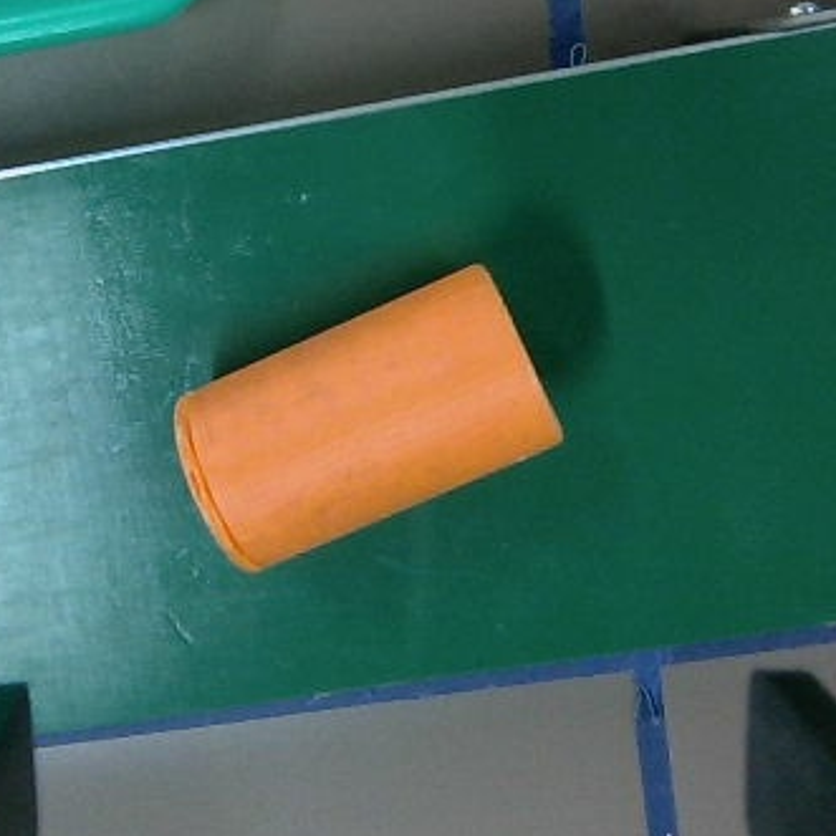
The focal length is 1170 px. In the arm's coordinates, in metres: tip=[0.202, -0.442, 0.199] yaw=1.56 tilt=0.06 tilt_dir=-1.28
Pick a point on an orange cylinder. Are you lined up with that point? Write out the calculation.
Orange cylinder: at (395, 407)
Spot straight below the gripper: (375, 472)
Gap right in the image ≈ 0.005 m
Gap up in the image ≈ 0.014 m
Image right, in the arm's axes = (cos(yaw), sin(yaw)) = (cos(1.56), sin(1.56)) = (0.011, 1.000)
Image up, in the arm's axes = (-sin(yaw), cos(yaw)) = (-1.000, 0.011)
Move = gap right × image right + gap up × image up = 0.005 × (0.011, 1.000) + 0.014 × (-1.000, 0.011) = (-0.014, 0.005) m
Goal = tip + move = (0.202, -0.442) + (-0.014, 0.005) = (0.188, -0.437) m
Length of the move = √((-0.014)² + 0.005²) = 0.015 m
Lined up (within 0.02 m)? 0.015 < 0.02, so yes
